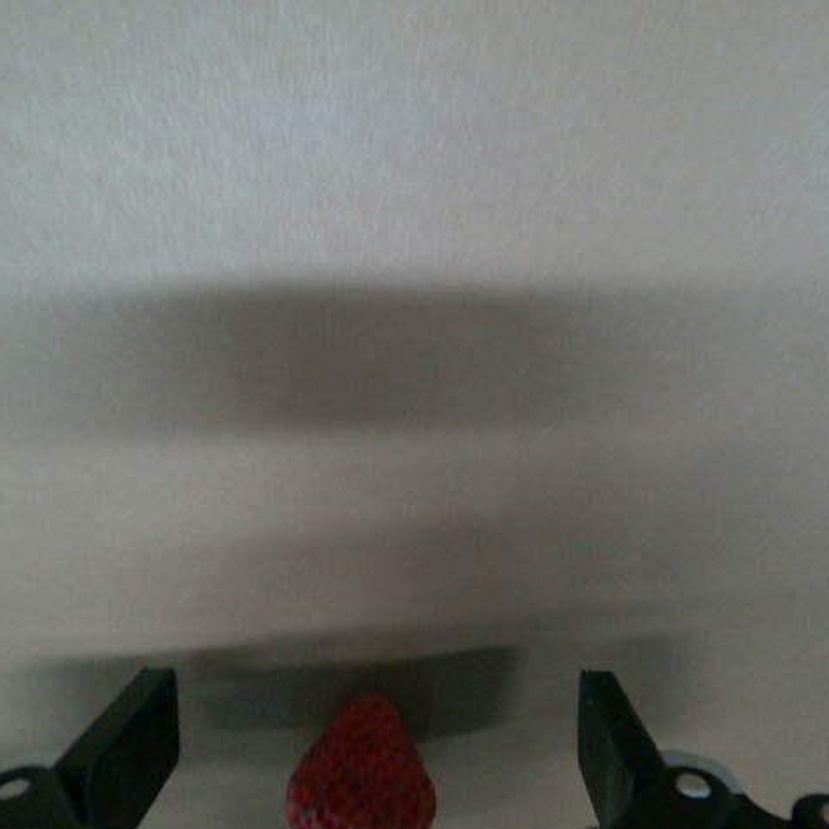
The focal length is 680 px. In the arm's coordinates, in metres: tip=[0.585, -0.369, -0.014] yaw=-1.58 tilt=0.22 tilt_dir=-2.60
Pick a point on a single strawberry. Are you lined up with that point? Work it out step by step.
Single strawberry: pixel (361, 794)
Where the gripper would land: (380, 685)
Error right in the picture ≈ -0.006 m
Error up in the picture ≈ -0.006 m
Picture right, in the arm's axes = (cos(yaw), sin(yaw)) = (cos(-1.58), sin(-1.58)) = (-0.009, -1.000)
Picture up, in the arm's axes = (-sin(yaw), cos(yaw)) = (1.000, -0.009)
Move = error right · picture right + error up · picture up = -0.006 · (-0.009, -1.000) + (-0.006) · (1.000, -0.009) = (-0.006, 0.006) m
New position = tip + move = (0.585, -0.369) + (-0.006, 0.006) = (0.579, -0.363) m
Distance to move = √((-0.006)² + 0.006²) = 0.008 m
Lined up (within 0.02 m)? 0.008 < 0.02, so yes
